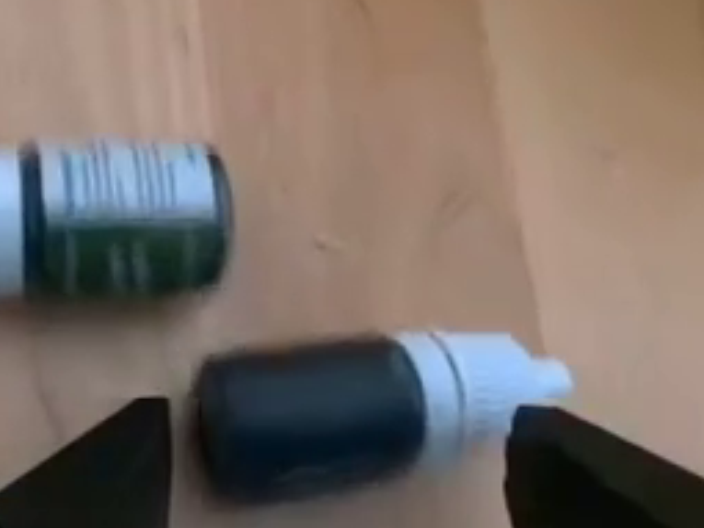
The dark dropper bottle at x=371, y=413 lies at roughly 10.0cm from the camera.
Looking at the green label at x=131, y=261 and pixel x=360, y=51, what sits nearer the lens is the green label at x=131, y=261.
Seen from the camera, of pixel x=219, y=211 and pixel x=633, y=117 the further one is pixel x=633, y=117.
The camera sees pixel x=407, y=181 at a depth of 13.3cm.
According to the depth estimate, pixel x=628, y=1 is 16.1cm from the camera.
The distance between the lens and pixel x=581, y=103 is 15.0cm.
